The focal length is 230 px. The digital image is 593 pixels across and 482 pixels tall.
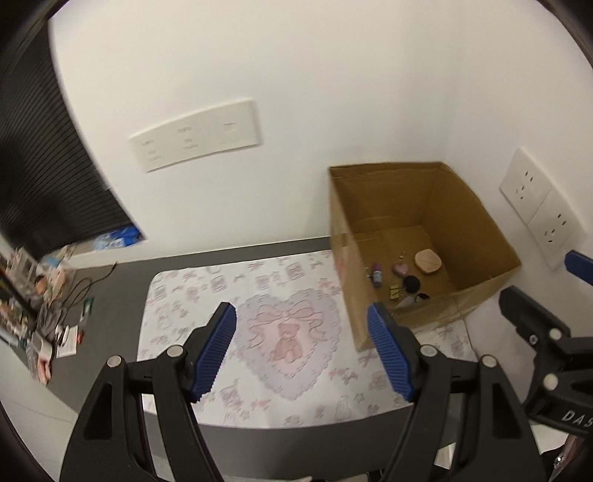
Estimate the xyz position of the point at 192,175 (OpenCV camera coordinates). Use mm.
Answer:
(-216, -136, 399)

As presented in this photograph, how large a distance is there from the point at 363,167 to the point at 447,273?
314 mm

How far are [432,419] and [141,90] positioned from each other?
47.4 cm

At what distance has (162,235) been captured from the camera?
0.523 meters

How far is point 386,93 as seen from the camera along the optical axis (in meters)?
0.303

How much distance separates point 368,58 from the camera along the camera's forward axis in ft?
0.832

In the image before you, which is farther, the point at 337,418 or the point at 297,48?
the point at 337,418

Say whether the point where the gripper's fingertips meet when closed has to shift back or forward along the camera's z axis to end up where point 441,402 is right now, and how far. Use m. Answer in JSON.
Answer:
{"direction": "back", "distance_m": 0.083}

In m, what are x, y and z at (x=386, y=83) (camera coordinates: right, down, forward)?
(0.138, -0.266, 0.287)

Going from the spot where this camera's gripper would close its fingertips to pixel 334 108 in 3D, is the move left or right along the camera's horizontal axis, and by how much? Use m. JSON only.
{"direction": "right", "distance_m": 0.053}

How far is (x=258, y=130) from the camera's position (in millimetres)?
345

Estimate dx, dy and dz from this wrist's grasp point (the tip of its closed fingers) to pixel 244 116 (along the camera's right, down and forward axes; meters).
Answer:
(-0.093, -0.243, 0.188)

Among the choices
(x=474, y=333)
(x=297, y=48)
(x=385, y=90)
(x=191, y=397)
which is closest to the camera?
(x=191, y=397)

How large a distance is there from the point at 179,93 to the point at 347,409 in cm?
61.6

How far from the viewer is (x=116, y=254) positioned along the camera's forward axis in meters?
0.558

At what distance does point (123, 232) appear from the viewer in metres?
0.516

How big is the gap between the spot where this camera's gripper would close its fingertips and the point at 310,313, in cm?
35.2

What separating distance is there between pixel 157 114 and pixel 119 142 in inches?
4.41

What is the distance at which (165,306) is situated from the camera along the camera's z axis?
0.493m

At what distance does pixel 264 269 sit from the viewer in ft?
1.775

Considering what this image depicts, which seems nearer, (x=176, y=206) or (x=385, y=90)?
(x=385, y=90)

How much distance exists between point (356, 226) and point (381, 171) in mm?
152

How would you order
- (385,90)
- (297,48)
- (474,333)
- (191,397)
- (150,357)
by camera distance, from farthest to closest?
1. (150,357)
2. (474,333)
3. (385,90)
4. (297,48)
5. (191,397)

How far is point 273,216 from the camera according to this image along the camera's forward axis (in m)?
0.514

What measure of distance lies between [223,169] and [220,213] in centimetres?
11.9

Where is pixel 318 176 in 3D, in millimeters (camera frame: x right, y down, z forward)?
(32, -135, 437)
